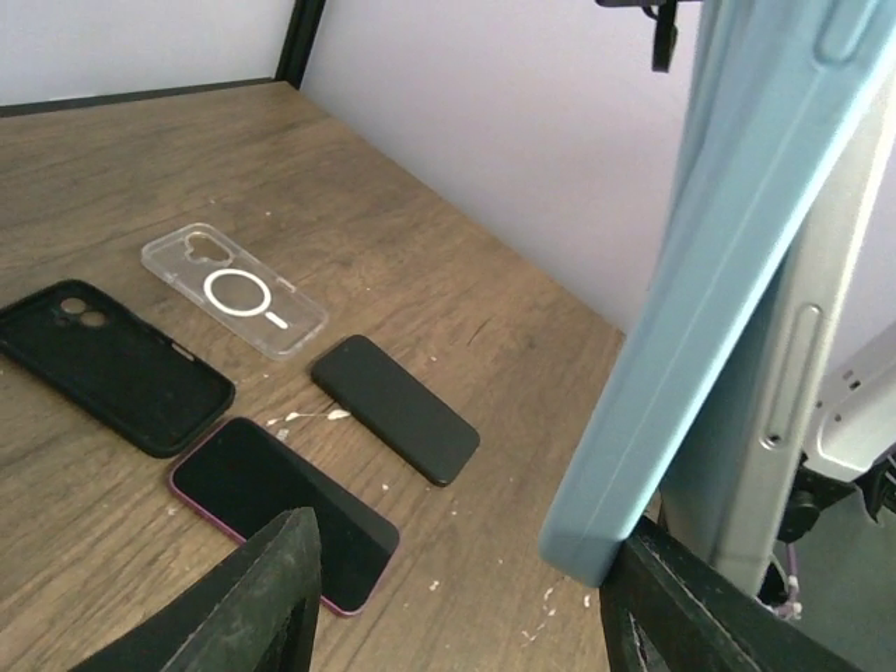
<question>If the gripper visits the phone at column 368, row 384 and then comes home, is the outward part of the trip rightward as seen from the wrist camera?</question>
<answer>no</answer>
<question>To line up the gripper with the phone, which way, right or left, should the phone be moved in the camera's view?</question>
<answer>right</answer>
